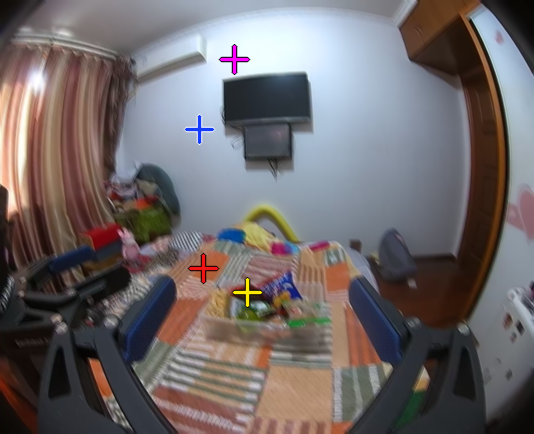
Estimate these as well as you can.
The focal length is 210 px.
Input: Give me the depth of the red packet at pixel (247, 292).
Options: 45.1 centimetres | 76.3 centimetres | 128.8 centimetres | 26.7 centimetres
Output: 45.1 centimetres
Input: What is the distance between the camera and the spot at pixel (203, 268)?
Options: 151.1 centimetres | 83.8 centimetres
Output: 83.8 centimetres
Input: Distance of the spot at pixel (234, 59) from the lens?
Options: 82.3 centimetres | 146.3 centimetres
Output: 146.3 centimetres
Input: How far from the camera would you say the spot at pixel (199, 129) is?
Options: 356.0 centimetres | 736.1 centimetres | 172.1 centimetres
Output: 172.1 centimetres
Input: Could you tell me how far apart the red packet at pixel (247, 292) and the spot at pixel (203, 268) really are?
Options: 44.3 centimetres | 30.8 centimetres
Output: 44.3 centimetres
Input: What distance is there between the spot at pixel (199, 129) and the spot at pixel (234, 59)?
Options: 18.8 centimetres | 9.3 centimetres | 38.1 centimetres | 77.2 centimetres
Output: 77.2 centimetres
